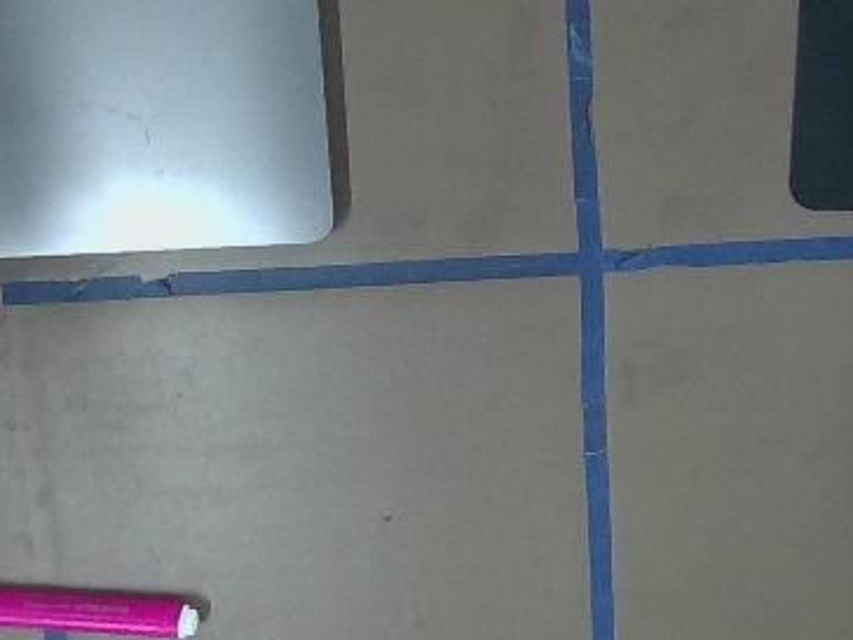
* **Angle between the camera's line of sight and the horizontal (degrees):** 77
